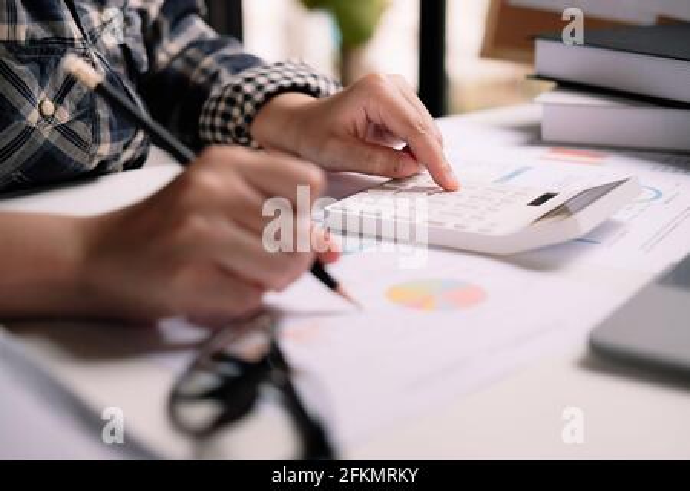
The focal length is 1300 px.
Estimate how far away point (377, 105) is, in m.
0.771
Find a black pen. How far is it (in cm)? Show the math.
Pixel: (164, 140)
Edges: (66, 57), (358, 306)
Apparent span = sqrt((358 - 66)^2 + (306 - 57)^2) = 384 px
Physical span: about 17.4 cm
Depth = focal length * physical span / apparent span = 1300 * 17.4 / 384 = 58.9 cm
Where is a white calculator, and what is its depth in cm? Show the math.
Pixel: (486, 207)
Edges: (324, 217), (640, 192)
Apparent span = sqrt((640 - 324)^2 + (217 - 192)^2) = 317 px
Physical span: about 16.7 cm
Depth = focal length * physical span / apparent span = 1300 * 16.7 / 317 = 68.5 cm
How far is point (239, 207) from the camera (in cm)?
54.4
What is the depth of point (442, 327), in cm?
56.5
